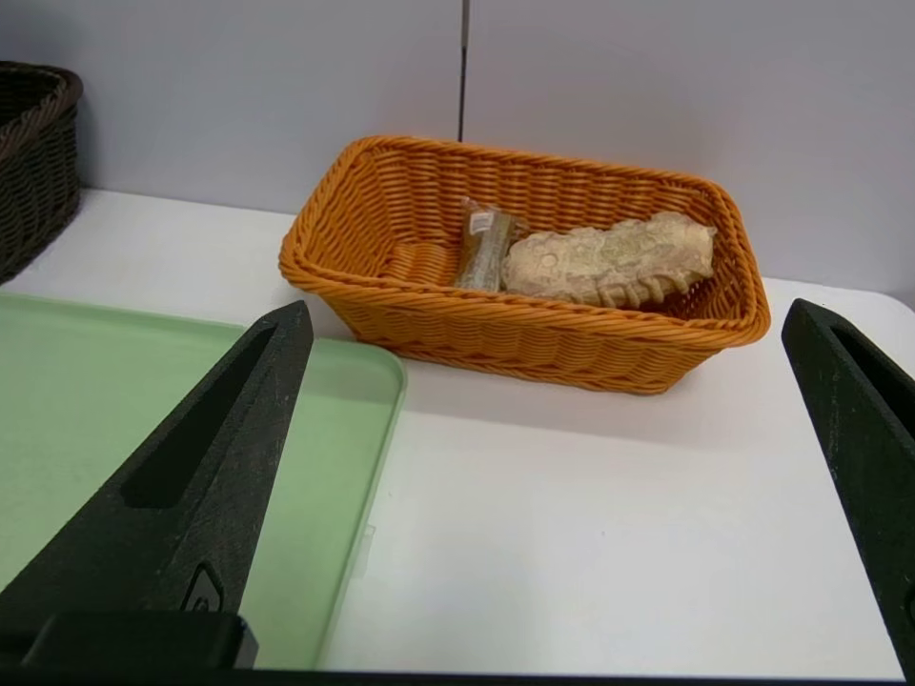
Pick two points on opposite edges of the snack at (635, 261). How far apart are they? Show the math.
True size: about 14.2 cm
Edge pixels: (505, 283), (712, 249)
Size in pixels = sqrt((712 - 505)^2 + (283 - 249)^2) = 210 px
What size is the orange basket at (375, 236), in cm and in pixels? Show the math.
True size: about 29.2 cm
Edge pixels: (289, 233), (765, 299)
Size in pixels = sqrt((765 - 289)^2 + (299 - 233)^2) = 481 px
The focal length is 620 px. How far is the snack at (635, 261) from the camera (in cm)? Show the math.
Distance = focal length * true size / size in pixels = 620 * 14.2 / 210 = 41.9 cm
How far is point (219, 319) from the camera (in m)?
0.451
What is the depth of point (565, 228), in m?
0.500
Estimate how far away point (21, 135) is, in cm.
42.4
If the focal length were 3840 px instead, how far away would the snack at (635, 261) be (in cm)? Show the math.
Distance = focal length * true size / size in pixels = 3840 * 14.2 / 210 = 259.7 cm
